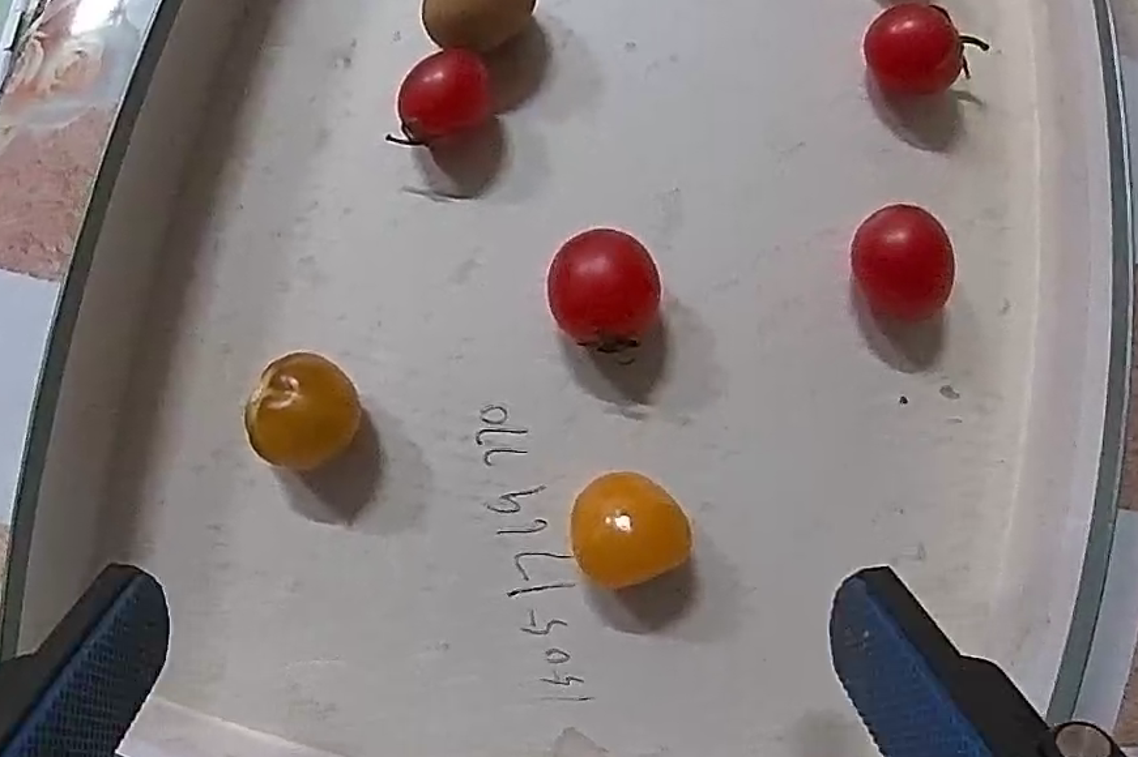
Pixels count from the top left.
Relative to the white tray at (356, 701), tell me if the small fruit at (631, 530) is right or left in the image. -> right
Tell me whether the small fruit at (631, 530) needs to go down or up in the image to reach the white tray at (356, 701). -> down
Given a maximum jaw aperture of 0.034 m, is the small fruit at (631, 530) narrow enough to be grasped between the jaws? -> yes
